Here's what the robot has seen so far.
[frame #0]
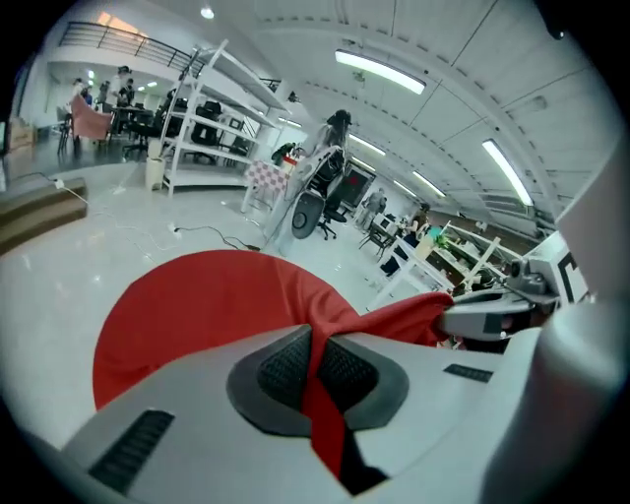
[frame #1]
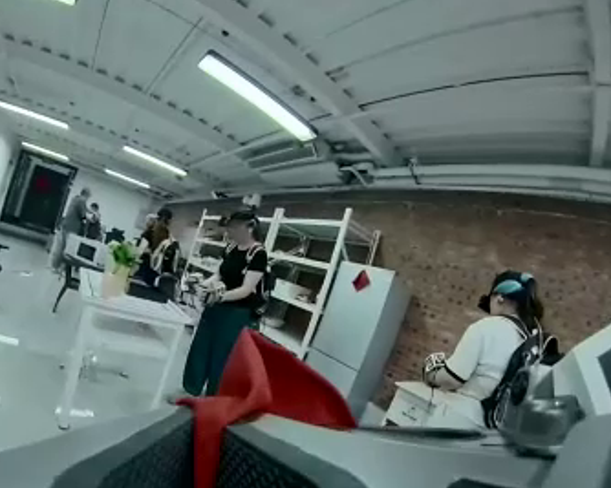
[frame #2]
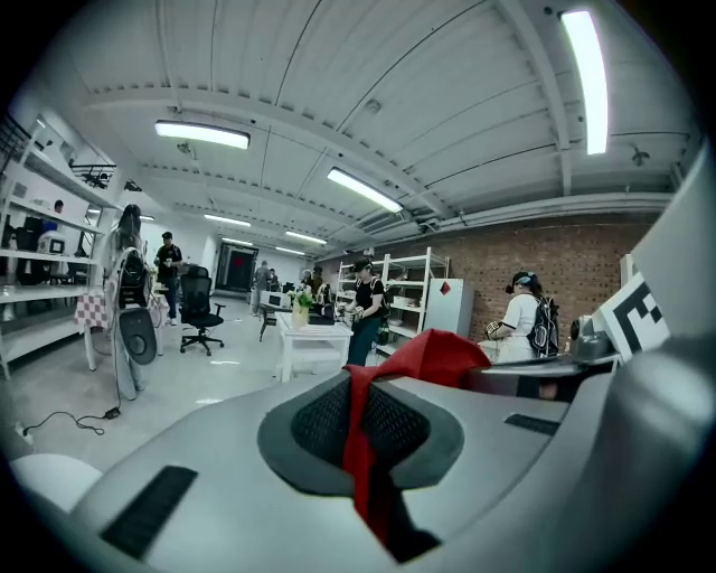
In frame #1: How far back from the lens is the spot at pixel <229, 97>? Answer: 271 cm
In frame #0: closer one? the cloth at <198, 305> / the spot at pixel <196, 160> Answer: The cloth at <198, 305>
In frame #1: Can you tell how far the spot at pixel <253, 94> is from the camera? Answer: 203 cm
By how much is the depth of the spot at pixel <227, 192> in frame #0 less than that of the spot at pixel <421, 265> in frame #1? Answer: 47 cm
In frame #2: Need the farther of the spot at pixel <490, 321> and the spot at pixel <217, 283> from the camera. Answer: The spot at pixel <217, 283>
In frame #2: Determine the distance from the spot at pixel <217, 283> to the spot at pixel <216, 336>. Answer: 312 cm
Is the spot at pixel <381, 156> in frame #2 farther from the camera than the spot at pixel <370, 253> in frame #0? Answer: No
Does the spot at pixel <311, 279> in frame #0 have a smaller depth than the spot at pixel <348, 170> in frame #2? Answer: Yes
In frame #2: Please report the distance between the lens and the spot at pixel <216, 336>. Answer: 235 cm
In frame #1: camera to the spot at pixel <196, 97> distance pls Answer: 276 cm
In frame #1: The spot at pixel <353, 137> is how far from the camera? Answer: 295 cm
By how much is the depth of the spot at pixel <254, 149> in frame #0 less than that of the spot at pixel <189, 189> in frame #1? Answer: 263 cm
